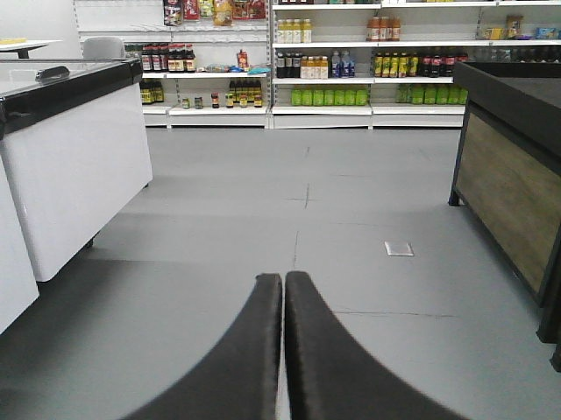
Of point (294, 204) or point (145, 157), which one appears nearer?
point (145, 157)

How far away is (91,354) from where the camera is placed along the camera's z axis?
4.670 feet

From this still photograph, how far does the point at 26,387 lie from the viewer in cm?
130.5

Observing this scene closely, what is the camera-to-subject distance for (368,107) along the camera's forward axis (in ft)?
13.147

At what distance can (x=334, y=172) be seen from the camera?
2927 mm

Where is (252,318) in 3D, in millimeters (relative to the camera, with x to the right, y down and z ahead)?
(-5, 26, 91)

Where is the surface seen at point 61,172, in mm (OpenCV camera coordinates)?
(-633, -68, 1282)

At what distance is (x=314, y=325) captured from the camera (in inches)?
3.47

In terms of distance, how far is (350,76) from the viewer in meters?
3.932

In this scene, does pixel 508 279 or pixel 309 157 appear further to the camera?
pixel 309 157

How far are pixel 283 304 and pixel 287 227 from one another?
2.116 m

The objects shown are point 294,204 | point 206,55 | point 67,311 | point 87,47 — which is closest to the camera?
point 67,311

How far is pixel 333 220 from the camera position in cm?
227.9

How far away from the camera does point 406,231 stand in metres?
2.155

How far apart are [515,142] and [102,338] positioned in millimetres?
1626

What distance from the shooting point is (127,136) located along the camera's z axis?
1700 mm

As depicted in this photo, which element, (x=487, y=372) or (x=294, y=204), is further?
(x=294, y=204)

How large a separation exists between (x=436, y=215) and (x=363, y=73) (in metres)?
2.193

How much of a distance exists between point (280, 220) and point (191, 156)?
1.307 m

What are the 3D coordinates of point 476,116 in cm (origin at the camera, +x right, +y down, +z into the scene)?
(93.4, -37.5, 205.5)

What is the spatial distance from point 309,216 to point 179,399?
2.272m

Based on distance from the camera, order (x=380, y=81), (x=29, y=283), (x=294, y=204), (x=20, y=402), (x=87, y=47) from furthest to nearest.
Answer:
(x=380, y=81) > (x=87, y=47) > (x=294, y=204) > (x=20, y=402) > (x=29, y=283)

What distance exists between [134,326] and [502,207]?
4.900ft
